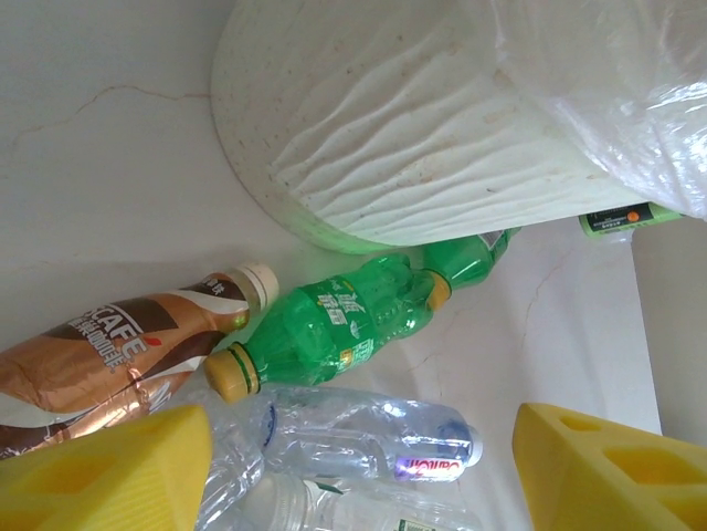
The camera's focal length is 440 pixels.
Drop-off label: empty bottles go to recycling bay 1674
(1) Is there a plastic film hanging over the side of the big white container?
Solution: Yes, clear plastic film hangs over its side.
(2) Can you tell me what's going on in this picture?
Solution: Several plastic bottles lie on a pale surface beside a white textured container draped with clear plastic, with two yellow gripper fingers at the bottom of the view.
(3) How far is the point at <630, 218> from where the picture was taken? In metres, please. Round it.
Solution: 0.53
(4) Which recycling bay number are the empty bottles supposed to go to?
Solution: The empty bottles go to recycling bay 1674.
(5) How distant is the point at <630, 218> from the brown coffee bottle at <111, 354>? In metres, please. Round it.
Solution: 0.57
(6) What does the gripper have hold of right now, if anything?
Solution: Nothing between its fingers
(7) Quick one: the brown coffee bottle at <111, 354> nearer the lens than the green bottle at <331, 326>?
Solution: yes
